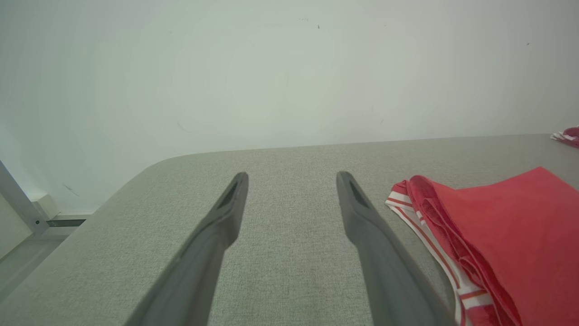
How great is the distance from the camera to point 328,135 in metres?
0.67

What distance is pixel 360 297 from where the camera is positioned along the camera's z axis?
0.643 ft

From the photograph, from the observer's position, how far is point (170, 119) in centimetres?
63.0

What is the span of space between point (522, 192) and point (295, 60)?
1.709 feet

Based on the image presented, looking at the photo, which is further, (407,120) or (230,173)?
(407,120)

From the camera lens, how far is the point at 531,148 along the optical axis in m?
0.40

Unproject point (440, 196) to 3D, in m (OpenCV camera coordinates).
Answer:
(0.165, 0.027, 0.238)

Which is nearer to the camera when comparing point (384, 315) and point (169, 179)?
point (384, 315)

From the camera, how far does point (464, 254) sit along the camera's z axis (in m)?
0.19

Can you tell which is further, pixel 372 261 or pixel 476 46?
pixel 476 46

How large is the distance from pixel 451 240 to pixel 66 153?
978mm

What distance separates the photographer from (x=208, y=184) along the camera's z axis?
37.6 cm

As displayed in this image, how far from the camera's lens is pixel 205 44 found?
54.8 centimetres

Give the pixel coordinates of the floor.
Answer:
[26, 253]

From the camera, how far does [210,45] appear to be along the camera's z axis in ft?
1.80

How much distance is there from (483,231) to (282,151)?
35.1 cm

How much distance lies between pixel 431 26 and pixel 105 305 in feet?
2.63

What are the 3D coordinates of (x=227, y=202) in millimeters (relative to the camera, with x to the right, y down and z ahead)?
(-25, 12, 90)
